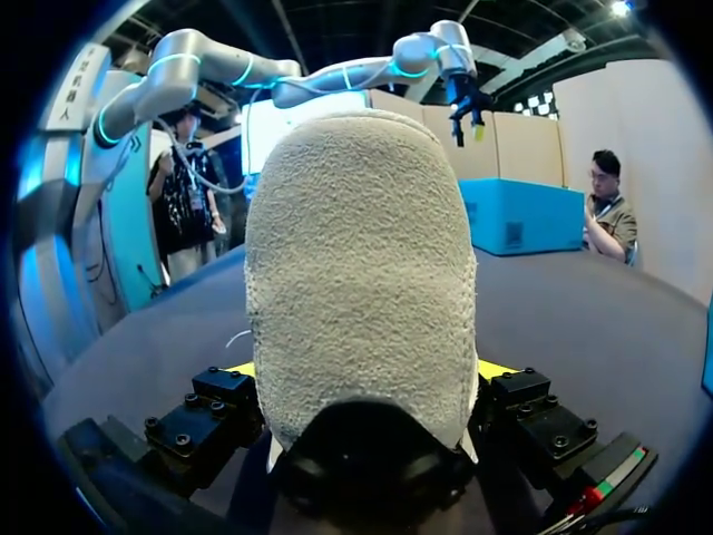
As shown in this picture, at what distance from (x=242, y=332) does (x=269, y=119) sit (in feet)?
6.345

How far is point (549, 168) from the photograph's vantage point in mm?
1822

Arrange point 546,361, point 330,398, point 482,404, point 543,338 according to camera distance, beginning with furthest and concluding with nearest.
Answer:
point 543,338 → point 546,361 → point 482,404 → point 330,398

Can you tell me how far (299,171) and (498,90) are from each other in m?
5.709

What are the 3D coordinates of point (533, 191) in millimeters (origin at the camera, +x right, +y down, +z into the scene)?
(306, -158, 350)

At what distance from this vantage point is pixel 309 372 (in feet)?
0.167

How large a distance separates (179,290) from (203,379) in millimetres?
379

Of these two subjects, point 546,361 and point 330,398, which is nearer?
point 330,398

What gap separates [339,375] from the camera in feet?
0.164

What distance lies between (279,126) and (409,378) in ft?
6.603

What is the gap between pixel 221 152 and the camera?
1.814 m

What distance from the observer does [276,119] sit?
146.4 centimetres

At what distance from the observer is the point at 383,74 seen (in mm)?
486

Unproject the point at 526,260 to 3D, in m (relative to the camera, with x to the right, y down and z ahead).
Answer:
(0.275, -0.025, 0.354)

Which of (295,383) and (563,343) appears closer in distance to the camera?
(295,383)

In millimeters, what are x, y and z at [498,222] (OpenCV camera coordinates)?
(226, -93, 370)

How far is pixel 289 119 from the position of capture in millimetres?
1484

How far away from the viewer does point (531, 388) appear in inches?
2.40

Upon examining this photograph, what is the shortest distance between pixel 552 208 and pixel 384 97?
1922mm

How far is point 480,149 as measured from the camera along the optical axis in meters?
2.015

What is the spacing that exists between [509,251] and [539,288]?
159mm

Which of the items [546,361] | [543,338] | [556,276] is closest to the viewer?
[546,361]

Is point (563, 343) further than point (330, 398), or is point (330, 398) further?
point (563, 343)
